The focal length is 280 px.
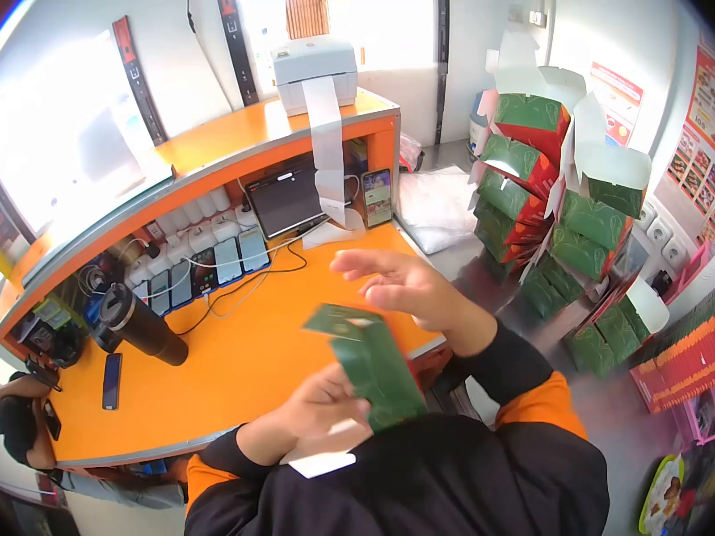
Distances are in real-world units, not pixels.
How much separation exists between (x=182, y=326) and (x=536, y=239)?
86.0 cm

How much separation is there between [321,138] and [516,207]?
0.394 metres

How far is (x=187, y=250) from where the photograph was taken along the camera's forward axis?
0.709 m

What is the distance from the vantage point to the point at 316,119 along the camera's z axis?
0.472 meters

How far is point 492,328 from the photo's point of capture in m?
0.253

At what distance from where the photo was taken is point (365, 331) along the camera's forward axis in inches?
9.23

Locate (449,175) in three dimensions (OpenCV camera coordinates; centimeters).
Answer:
(30.0, -30.3, 82.4)

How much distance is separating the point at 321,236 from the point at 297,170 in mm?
192

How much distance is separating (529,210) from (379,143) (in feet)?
1.156

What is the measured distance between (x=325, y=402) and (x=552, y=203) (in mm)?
425

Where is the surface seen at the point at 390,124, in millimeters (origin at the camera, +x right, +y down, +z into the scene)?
(74, -315, 543)

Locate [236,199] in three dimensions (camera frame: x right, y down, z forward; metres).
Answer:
(-0.386, -0.220, 0.804)

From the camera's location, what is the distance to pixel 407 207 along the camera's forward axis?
755 millimetres

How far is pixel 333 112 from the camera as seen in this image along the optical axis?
18.89 inches

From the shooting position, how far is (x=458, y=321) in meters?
0.238

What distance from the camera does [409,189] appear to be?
0.784 metres

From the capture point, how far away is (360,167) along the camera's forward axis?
81.8 centimetres
